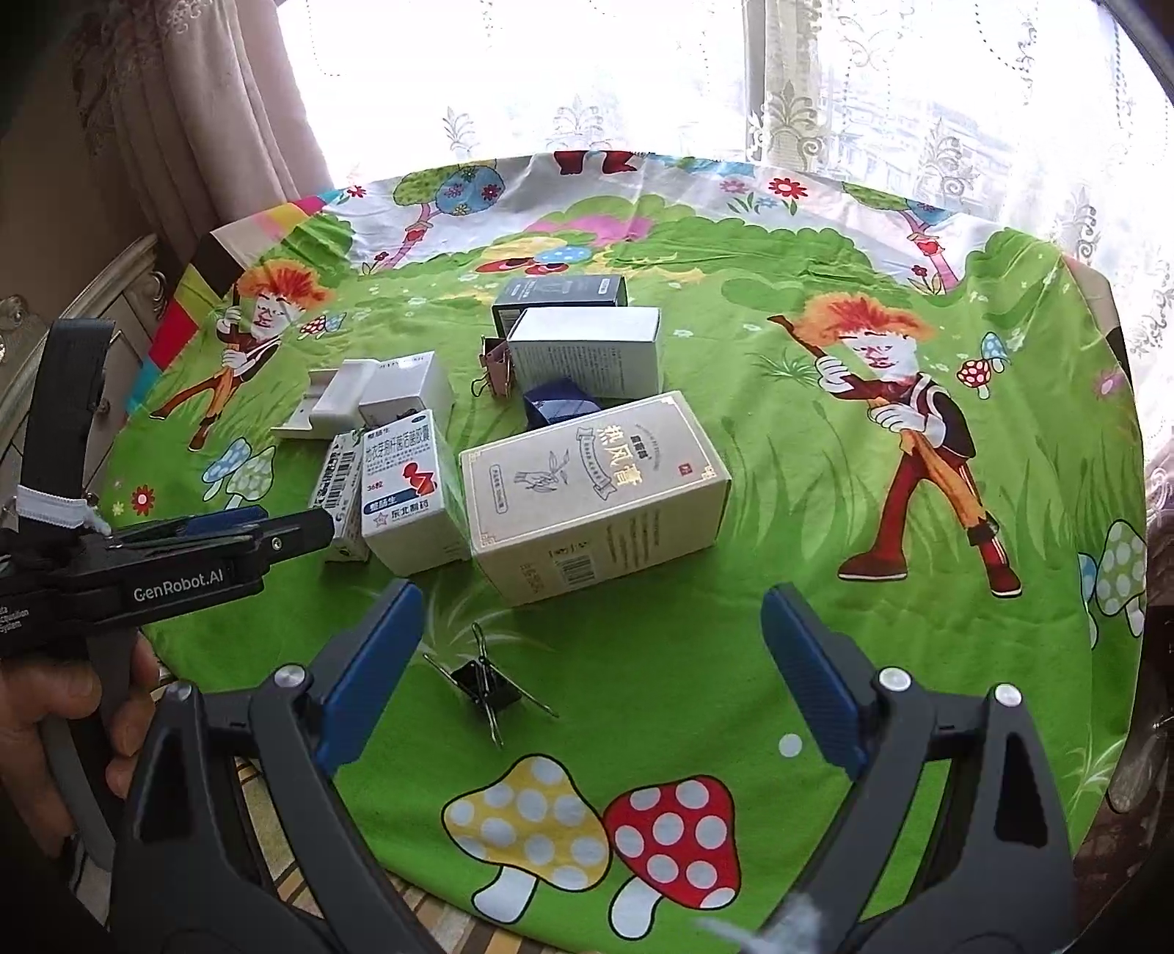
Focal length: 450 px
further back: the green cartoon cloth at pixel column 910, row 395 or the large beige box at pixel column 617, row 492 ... green cartoon cloth
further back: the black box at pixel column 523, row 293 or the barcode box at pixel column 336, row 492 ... black box
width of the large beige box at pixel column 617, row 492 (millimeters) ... 67
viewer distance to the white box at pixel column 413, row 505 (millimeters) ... 178
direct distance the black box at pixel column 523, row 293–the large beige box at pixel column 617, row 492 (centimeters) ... 18.1
